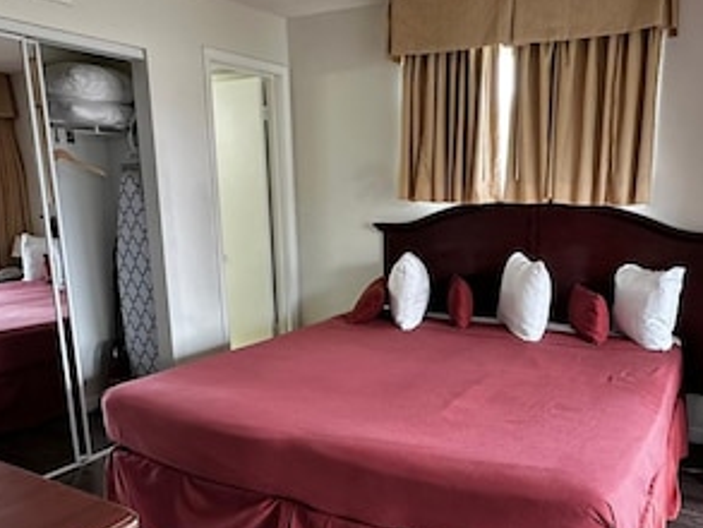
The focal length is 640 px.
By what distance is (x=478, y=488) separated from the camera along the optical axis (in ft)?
5.50

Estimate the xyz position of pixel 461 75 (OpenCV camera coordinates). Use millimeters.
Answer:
(649, -1041, 3714)

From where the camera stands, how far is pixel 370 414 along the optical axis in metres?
2.16

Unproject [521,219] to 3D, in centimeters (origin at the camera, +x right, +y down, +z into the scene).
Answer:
(97, -23, 356)

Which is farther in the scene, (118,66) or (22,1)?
(118,66)

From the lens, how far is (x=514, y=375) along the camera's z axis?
255 centimetres

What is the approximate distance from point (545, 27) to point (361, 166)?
140 cm

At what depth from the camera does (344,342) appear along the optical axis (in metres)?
3.14

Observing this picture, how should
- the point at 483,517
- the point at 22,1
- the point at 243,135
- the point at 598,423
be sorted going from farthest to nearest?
the point at 243,135 > the point at 22,1 > the point at 598,423 > the point at 483,517

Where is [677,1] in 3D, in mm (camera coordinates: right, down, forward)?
(1593, -1250, 3109)

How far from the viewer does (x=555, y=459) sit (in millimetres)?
1722

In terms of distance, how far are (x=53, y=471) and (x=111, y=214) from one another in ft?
4.55

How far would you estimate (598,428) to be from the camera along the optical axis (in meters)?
1.94

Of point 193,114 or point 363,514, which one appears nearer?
point 363,514

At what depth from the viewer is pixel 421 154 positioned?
3855 millimetres

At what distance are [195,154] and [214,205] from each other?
30 centimetres

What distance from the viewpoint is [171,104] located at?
3.70m

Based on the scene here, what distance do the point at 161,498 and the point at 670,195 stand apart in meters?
2.79

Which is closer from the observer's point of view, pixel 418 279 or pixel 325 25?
pixel 418 279

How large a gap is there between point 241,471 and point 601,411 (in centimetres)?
125

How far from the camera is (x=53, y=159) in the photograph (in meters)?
3.26

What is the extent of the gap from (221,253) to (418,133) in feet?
4.55

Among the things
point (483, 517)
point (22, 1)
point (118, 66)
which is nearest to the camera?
point (483, 517)
